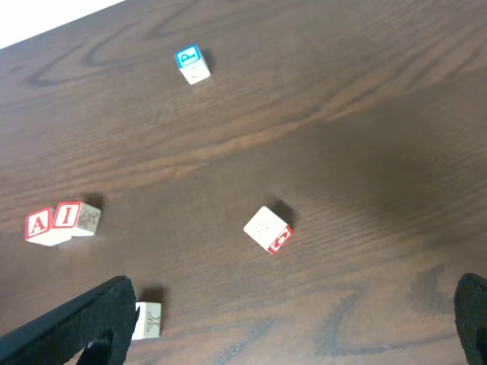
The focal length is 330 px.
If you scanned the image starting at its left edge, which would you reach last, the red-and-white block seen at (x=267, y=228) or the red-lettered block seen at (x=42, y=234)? The red-and-white block.
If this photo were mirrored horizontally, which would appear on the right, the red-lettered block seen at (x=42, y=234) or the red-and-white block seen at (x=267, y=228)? The red-lettered block.
